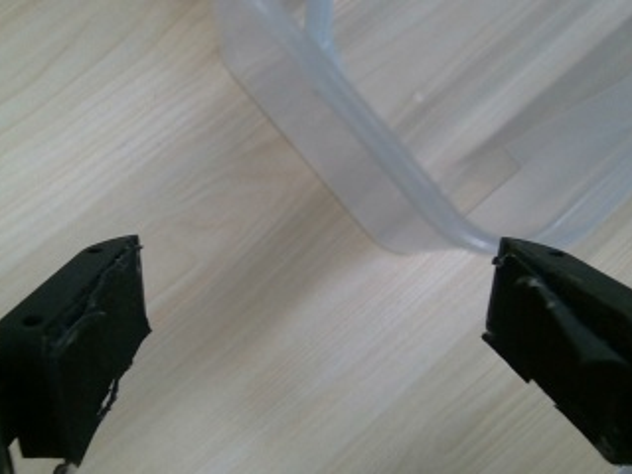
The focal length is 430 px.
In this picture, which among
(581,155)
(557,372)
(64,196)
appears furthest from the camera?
(581,155)

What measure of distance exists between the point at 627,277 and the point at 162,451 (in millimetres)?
272

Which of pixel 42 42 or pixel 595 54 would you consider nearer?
pixel 42 42

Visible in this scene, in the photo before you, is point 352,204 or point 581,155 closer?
point 352,204

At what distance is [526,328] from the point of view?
85mm

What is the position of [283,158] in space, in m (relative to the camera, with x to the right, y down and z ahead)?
(-0.018, -0.043, 0.236)

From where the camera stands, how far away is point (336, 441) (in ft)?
0.74

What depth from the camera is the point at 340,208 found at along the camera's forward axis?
9.37 inches

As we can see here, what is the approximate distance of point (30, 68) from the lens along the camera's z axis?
22.2 centimetres

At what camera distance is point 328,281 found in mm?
233

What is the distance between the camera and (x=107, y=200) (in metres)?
0.22

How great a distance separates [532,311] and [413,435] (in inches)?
6.88

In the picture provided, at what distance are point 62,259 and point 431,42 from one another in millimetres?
241

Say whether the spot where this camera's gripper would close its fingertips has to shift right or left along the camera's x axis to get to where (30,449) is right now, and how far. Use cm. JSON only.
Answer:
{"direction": "left", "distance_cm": 4.5}

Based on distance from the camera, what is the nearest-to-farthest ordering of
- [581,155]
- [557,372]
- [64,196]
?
[557,372], [64,196], [581,155]

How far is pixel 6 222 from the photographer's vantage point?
21.2 cm

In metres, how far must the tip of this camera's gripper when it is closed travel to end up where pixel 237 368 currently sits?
0.13

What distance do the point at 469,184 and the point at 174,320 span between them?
7.04 inches

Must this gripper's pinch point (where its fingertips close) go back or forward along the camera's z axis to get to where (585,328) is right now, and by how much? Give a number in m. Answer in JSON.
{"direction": "back", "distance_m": 0.040}

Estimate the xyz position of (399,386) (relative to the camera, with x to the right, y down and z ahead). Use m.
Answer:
(0.044, 0.080, 0.233)

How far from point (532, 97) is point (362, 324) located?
0.545 ft

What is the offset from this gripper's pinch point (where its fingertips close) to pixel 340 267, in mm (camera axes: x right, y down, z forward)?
(13, 9, 121)

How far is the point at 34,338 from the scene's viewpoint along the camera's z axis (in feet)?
0.19

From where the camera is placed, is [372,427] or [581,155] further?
[581,155]

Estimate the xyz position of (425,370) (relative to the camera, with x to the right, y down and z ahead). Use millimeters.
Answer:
(58, 72, 236)

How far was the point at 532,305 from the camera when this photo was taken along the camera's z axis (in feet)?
0.27

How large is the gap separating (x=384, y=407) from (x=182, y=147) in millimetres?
177
